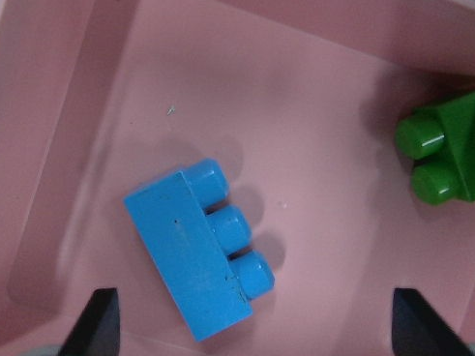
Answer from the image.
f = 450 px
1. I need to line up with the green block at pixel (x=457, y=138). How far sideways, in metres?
0.13 metres right
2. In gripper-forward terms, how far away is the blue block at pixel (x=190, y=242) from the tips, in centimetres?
10 centimetres
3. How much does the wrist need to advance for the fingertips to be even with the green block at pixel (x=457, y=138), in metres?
0.12 metres
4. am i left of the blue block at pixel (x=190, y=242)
no
